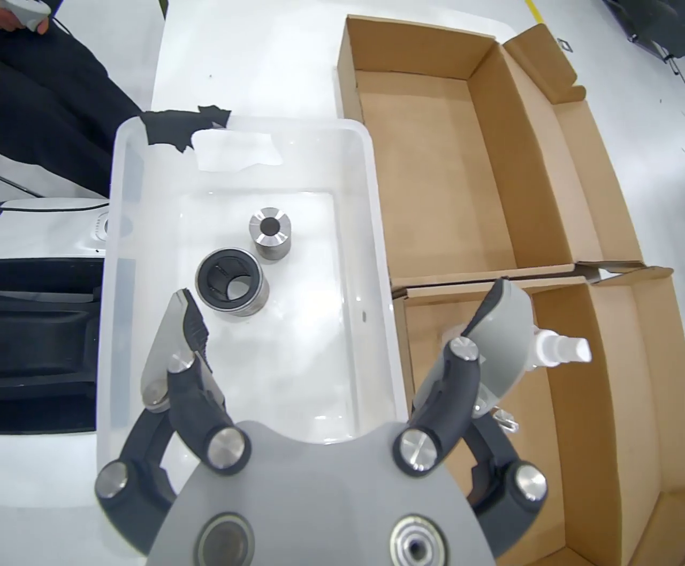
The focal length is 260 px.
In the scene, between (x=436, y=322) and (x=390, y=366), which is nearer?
(x=390, y=366)

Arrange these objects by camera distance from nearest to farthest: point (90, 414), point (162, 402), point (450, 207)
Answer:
point (162, 402) < point (450, 207) < point (90, 414)

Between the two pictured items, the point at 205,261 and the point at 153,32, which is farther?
the point at 153,32

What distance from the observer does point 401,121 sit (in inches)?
13.22

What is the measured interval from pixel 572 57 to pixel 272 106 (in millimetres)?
2343

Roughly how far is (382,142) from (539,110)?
24.1 cm

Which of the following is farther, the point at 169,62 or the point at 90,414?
the point at 90,414

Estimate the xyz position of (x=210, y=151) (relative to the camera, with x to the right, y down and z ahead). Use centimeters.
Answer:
(-10.7, -10.8, 22.3)

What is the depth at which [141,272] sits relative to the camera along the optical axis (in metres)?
0.199

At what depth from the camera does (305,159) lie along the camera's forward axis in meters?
0.249

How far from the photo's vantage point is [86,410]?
472mm

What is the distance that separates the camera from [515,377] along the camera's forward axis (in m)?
0.080

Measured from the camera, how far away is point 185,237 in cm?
27.1

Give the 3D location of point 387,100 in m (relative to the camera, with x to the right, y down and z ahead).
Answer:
(0.077, -0.236, 0.340)

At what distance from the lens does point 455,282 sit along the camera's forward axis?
23.2cm

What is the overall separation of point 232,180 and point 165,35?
0.842ft

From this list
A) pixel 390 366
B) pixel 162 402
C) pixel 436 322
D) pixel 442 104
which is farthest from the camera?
pixel 442 104

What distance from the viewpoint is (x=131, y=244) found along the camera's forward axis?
186 millimetres

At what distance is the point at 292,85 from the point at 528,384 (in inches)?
18.71

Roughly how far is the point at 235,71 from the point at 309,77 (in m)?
0.095

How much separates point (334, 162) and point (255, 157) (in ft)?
0.250

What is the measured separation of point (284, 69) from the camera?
33.3cm

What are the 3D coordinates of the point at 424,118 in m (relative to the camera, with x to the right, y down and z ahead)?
(0.128, -0.214, 0.343)
